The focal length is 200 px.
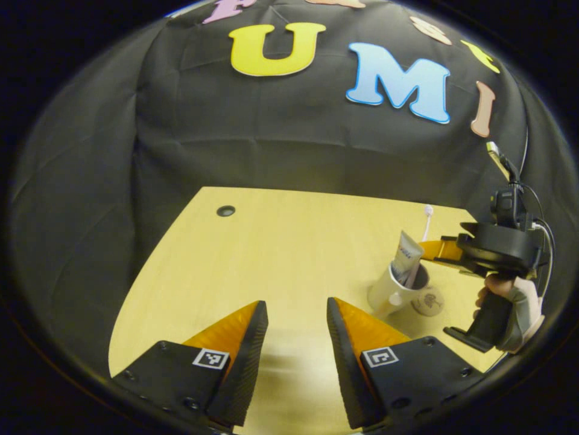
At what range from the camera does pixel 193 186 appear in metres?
0.753

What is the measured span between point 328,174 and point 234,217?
0.383 metres

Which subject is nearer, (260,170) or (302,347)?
(302,347)

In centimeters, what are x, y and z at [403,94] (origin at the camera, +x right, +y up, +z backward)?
(41.0, 51.6, -46.6)

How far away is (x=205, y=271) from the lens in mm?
363

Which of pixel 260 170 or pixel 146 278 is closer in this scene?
pixel 146 278

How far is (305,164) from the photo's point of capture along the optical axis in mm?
674

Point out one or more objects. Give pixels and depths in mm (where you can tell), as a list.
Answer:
- cup (396, 290): 251 mm
- toothpaste (406, 256)
- counter (285, 254): 426 mm

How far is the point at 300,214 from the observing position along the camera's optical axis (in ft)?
1.893

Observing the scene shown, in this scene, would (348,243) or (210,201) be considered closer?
(348,243)

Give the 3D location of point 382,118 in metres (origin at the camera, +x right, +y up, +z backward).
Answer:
(0.330, 0.408, -0.542)

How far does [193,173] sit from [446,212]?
112.1cm

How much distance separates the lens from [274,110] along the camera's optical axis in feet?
1.872

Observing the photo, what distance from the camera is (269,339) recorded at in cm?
24.6

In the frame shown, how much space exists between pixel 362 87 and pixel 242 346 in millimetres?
775

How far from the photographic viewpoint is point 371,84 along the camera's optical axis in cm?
47.2

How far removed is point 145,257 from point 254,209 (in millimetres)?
714

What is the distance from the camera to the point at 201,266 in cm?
37.4
